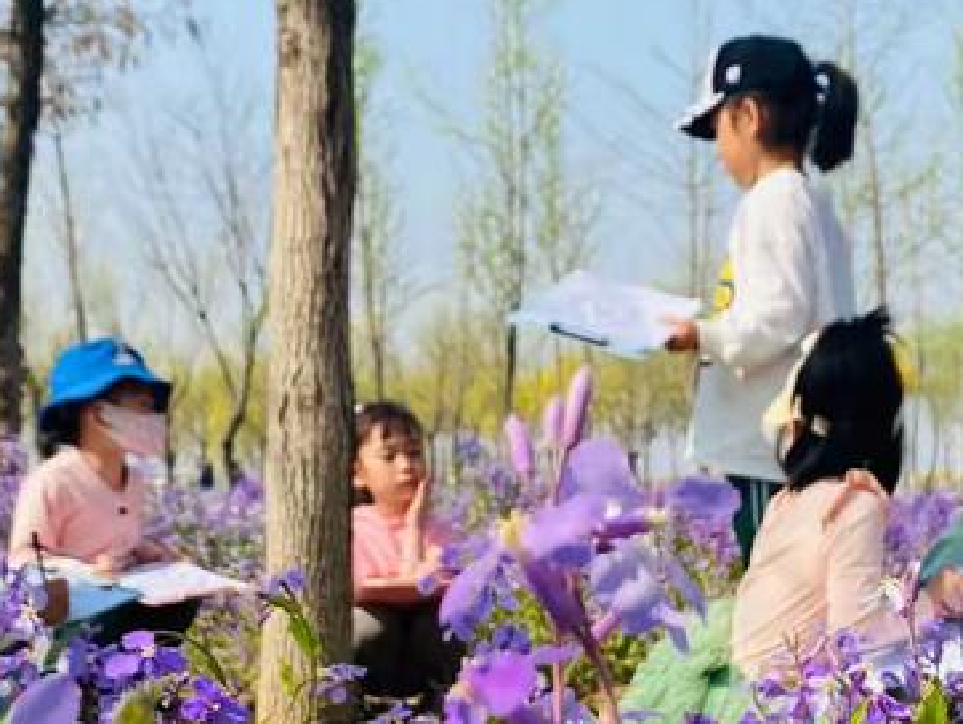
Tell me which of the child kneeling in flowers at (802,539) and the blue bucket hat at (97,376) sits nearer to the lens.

The child kneeling in flowers is closest.

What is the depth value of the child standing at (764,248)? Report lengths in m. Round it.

3.48 m, roughly.

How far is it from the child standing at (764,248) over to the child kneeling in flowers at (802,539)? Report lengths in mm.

Just about 496 mm.

